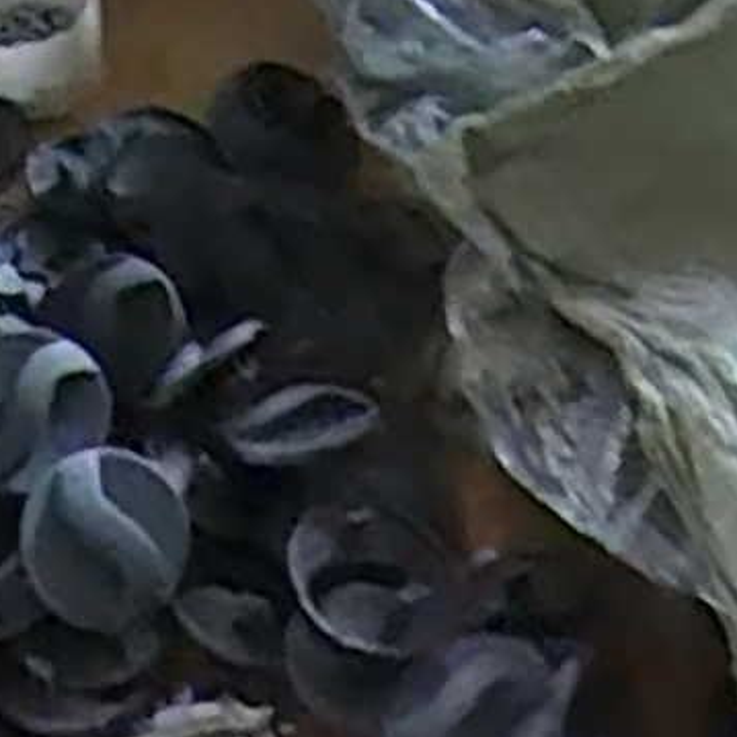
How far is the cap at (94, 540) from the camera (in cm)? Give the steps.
Edge pixels: (105, 446), (105, 635)
True span ~ 6.3 cm
Span in the image = 635 - 446 = 189 px
Focal length ~ 1550 px
Distance = focal length * true span / span in the image = 1550 * 6.3 / 189 = 51.7 cm
